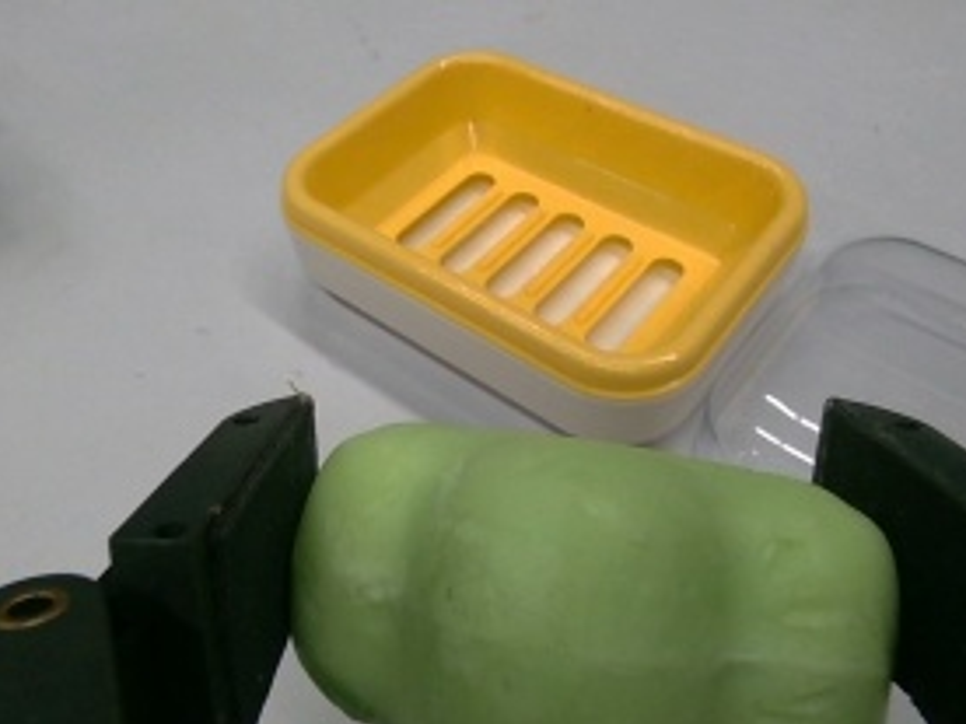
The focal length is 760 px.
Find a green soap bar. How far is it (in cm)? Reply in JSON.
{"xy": [596, 610], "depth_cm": 6.3}
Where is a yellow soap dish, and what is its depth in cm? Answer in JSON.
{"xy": [558, 236], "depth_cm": 23.5}
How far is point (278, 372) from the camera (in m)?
0.217
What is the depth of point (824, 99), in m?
0.280
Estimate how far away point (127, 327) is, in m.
0.230
